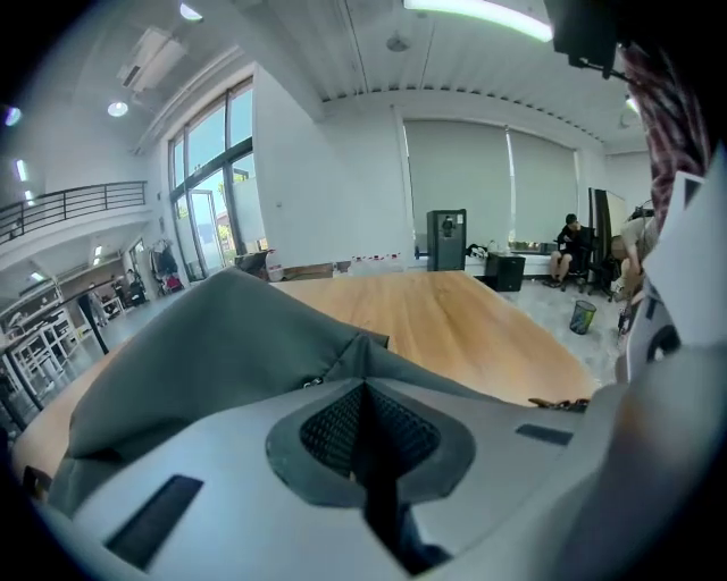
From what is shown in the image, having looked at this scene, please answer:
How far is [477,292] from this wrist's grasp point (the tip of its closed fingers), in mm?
353

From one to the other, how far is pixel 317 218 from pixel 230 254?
2.493 metres

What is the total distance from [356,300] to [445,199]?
2.736 m

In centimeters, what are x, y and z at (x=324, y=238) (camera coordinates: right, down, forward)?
(-58.5, -83.8, 251.3)

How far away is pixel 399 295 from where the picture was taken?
0.380m

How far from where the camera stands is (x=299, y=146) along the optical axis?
2.029 metres

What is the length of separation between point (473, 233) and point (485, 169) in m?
1.094

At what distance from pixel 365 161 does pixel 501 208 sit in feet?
7.574

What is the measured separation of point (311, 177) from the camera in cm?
220.3

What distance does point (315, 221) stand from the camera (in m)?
2.430

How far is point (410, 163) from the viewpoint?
2176 mm

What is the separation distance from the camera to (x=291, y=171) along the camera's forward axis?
7.133 feet

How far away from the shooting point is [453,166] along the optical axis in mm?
2106

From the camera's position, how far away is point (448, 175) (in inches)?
85.31

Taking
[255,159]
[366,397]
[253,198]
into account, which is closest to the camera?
[366,397]

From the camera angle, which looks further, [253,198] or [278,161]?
[253,198]

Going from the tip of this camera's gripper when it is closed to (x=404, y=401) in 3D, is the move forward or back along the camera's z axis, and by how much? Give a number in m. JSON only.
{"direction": "back", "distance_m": 0.035}

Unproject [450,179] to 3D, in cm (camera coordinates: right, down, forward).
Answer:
(134.3, -175.4, 218.7)

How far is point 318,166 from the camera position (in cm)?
214.1

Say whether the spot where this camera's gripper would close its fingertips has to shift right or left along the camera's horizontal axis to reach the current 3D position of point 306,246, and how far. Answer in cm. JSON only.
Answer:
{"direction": "left", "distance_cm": 89.6}

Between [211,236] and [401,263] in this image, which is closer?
[401,263]

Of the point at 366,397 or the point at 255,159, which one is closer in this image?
the point at 366,397

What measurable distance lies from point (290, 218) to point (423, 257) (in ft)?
7.010

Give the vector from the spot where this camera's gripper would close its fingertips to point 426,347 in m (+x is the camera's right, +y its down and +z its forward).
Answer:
(0.076, 0.018, 0.105)

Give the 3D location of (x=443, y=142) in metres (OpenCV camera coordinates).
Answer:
(1.242, -2.337, 1.989)

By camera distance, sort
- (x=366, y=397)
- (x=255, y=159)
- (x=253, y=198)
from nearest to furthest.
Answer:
(x=366, y=397) → (x=255, y=159) → (x=253, y=198)

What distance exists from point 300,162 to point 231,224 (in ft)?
6.241
